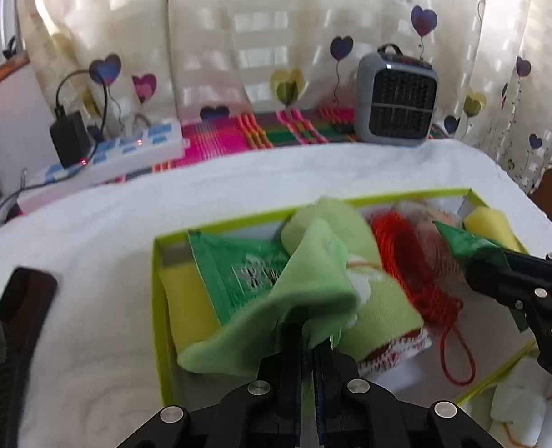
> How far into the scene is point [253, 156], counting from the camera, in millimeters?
In camera coordinates, point [253, 156] has a depth of 314mm.
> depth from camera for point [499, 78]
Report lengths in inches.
The z-distance from the camera to point [499, 78] is 16.8in.
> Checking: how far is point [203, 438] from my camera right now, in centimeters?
Point [203, 438] is at a depth of 5.9cm.
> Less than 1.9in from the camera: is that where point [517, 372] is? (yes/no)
No
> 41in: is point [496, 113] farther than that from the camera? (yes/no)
No
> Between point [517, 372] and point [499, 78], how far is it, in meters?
From point [499, 78] to point [517, 372] it is 0.663m.
